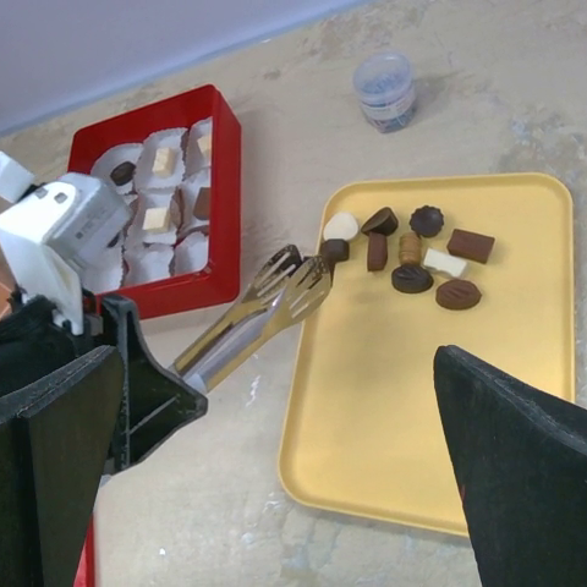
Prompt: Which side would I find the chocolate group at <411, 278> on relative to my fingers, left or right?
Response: right

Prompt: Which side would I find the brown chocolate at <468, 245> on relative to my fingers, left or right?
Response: right

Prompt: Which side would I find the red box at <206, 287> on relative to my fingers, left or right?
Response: left

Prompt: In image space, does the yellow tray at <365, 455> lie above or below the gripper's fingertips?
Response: below

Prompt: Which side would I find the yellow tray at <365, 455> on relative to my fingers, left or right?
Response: right

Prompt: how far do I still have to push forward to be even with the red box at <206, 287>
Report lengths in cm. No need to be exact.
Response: 25

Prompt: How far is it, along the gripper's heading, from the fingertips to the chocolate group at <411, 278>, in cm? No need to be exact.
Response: 22

